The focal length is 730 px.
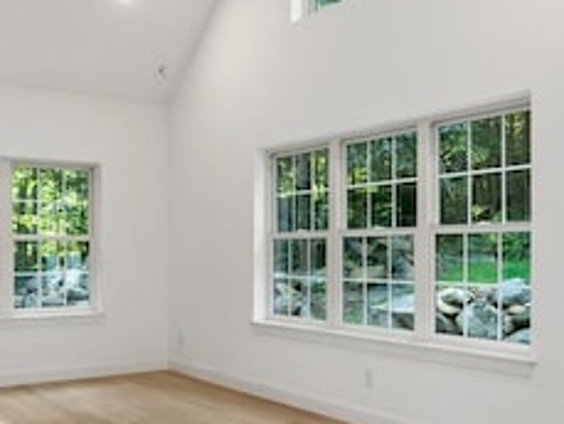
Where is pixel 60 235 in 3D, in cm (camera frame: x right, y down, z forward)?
(-205, 23, 667)

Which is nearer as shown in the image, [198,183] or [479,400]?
[479,400]

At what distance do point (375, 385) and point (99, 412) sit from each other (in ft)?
6.42

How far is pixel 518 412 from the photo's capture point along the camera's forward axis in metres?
3.70

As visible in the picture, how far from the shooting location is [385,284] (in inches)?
188

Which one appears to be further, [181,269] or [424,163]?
[181,269]

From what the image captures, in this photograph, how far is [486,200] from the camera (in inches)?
162

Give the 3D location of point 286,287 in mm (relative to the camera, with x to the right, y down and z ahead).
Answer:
(31, 602, 5678)

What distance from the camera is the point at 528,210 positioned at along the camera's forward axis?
12.7 feet

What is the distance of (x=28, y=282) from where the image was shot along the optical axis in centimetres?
646

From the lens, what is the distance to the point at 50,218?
261 inches

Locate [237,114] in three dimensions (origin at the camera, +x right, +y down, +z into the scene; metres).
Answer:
(-0.38, -0.79, 6.09)

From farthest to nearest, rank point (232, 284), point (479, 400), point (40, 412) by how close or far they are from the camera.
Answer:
point (232, 284) → point (40, 412) → point (479, 400)

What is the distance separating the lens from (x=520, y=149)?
3.95 m

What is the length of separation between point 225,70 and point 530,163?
10.4ft

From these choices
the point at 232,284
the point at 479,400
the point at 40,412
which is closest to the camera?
the point at 479,400

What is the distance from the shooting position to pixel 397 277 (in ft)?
15.3

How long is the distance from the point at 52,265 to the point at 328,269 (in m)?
2.82

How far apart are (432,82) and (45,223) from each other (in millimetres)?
3891

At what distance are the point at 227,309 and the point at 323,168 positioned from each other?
156 cm

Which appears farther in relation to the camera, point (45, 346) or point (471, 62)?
point (45, 346)

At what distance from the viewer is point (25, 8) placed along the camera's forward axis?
5.76 meters

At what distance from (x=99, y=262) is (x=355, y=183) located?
9.28 ft
